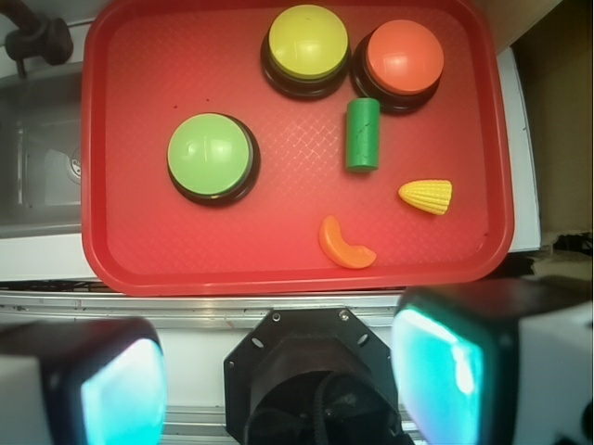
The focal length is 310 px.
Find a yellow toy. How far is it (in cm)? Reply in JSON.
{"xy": [427, 195], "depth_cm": 27.2}
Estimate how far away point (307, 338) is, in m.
0.26
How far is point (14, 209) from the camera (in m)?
0.29
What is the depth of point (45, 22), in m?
0.27
